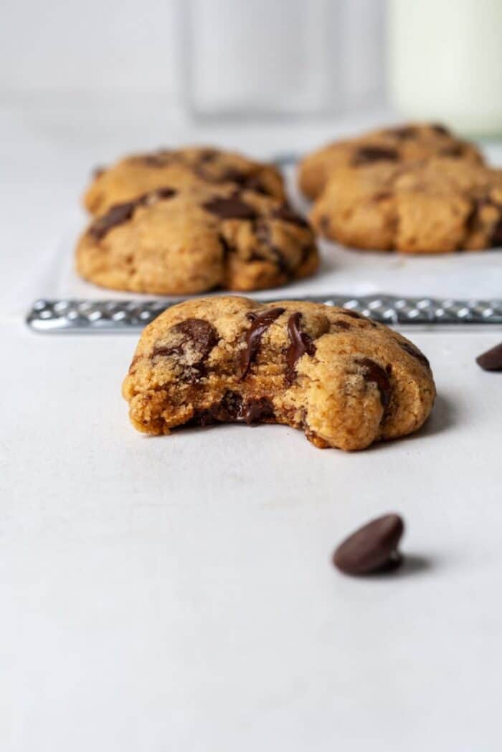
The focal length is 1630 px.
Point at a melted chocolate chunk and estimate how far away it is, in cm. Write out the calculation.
Location: (126, 211)
Endpoints: (89, 232), (171, 188)
Size in the image = √((171 − 89)² + (232 − 188)²) = 93 px
Real size ≈ 2.7 cm
Distance from the camera = focal length × real size / size in the image = 1630 × 2.7 / 93 = 47.3 cm
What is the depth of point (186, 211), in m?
0.462
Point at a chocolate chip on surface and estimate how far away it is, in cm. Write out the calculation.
Location: (371, 547)
Endpoints: (338, 569), (404, 525)
Size in the image = √((404 − 338)² + (569 − 525)²) = 79 px
Real size ≈ 1.5 cm
Distance from the camera = focal length × real size / size in the image = 1630 × 1.5 / 79 = 30.9 cm
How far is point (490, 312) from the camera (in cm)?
42.5
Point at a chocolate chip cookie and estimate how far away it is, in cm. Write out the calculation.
Location: (278, 372)
Endpoints: (134, 360), (434, 387)
Size in the image = √((434 − 134)² + (387 − 360)²) = 301 px
Real size ≈ 6.6 cm
Distance from the camera = focal length × real size / size in the image = 1630 × 6.6 / 301 = 35.7 cm
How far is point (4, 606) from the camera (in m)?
0.298
